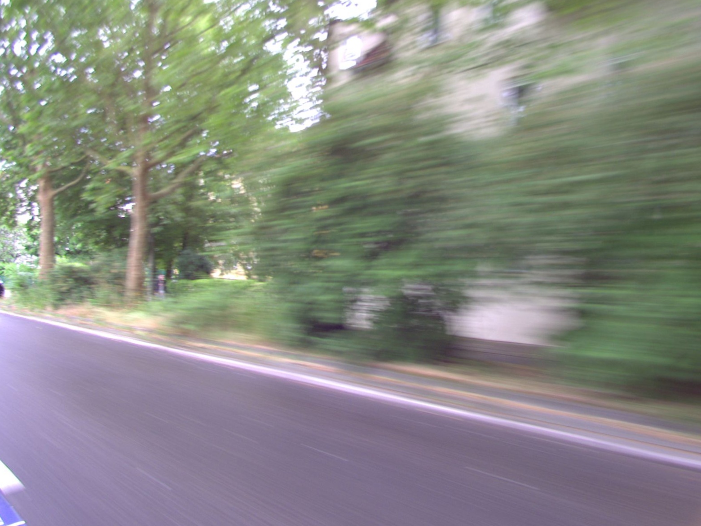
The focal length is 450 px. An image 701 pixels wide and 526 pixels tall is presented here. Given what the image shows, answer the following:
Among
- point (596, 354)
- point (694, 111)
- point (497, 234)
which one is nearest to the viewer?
point (694, 111)

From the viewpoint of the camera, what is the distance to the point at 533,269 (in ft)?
14.6

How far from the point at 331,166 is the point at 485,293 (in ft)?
8.21

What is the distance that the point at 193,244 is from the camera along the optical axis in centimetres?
2196

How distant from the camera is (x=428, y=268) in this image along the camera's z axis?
512cm

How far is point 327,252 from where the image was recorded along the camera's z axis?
19.8 ft

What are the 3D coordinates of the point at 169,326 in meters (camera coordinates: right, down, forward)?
(-3.46, 1.18, 8.46)

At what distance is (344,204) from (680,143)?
3.30 meters

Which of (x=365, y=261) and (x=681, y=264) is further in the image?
(x=365, y=261)

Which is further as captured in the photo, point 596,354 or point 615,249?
point 596,354

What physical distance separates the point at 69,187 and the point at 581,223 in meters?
23.6

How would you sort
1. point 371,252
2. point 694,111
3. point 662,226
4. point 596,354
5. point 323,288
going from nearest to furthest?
point 694,111 < point 662,226 < point 371,252 < point 323,288 < point 596,354

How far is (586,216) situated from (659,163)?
2.21 ft

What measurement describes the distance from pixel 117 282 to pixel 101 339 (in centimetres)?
470

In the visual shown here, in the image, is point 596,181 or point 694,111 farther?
point 596,181

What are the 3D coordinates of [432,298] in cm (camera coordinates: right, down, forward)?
(109, 45, 599)

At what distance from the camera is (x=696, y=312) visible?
3479 mm

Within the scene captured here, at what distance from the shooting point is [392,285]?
5.10 metres

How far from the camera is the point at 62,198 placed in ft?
68.8

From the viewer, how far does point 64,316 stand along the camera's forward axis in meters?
12.7

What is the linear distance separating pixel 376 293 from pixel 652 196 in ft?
9.24

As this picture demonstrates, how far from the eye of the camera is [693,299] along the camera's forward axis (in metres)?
3.54

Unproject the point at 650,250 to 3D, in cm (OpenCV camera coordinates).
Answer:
(253, -10, 388)
